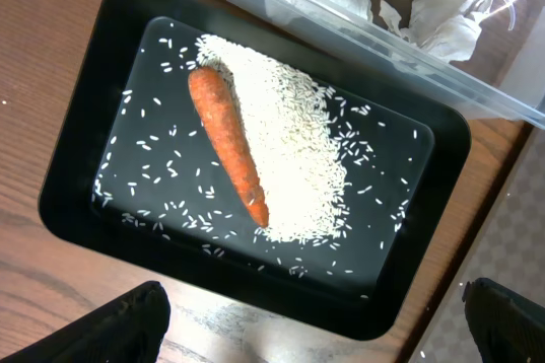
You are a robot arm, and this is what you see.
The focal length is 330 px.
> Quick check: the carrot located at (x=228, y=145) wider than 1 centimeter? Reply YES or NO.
YES.
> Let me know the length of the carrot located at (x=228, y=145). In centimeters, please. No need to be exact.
~13 centimeters.
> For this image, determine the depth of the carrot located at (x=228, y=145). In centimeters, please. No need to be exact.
~25 centimeters.
